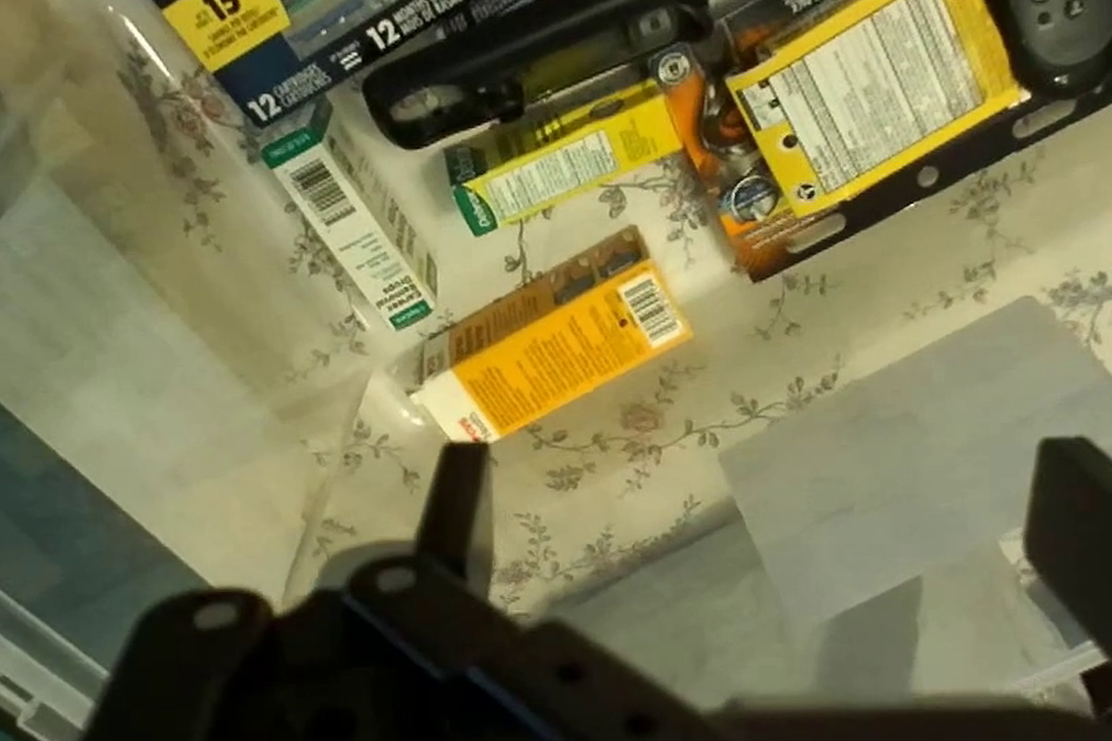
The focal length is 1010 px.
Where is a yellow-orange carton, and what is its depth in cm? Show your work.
Location: (573, 347)
Edge pixels: (428, 411), (664, 280)
Size in the image = √((664 − 428)² + (411 − 280)²) = 270 px
Actual size ≈ 13.4 cm
Depth = focal length × actual size ÷ size in the image = 1010 × 13.4 ÷ 270 = 50.1 cm
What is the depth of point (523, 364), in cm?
49.9
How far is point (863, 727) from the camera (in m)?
0.09
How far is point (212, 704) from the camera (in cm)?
9.4
